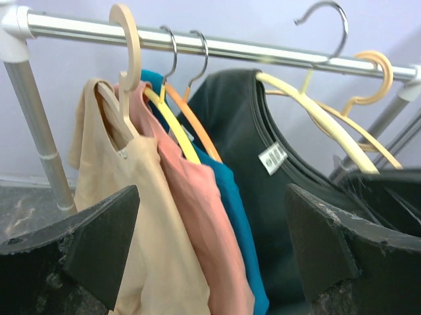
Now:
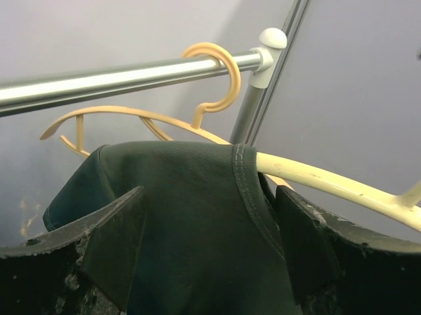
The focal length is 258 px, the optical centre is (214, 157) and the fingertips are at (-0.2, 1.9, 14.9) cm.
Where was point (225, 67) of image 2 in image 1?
[382, 72]
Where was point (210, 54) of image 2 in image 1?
[374, 60]
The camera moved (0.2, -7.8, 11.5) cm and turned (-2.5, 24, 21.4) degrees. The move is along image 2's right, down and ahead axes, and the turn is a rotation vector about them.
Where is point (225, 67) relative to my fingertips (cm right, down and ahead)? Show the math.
In image 1: (382, 72)
Lens distortion: small, but the parallax is too slight for a reliable depth
Depth ≈ 24.1 cm
Right of the camera = (x − centre x) × depth ÷ focal length = (225 − 214) × 24.1 ÷ 258 = 1.0 cm
Down from the camera = (y − centre y) × depth ÷ focal length = (67 − 157) × 24.1 ÷ 258 = -8.4 cm
From the fingertips = (right, down, depth) − fingertips = (1.0, -8.4, 24.1) − (-0.2, 1.9, 14.9) = (1.2, -10.3, 9.2) cm
Would the fingertips close on that exact spot? no
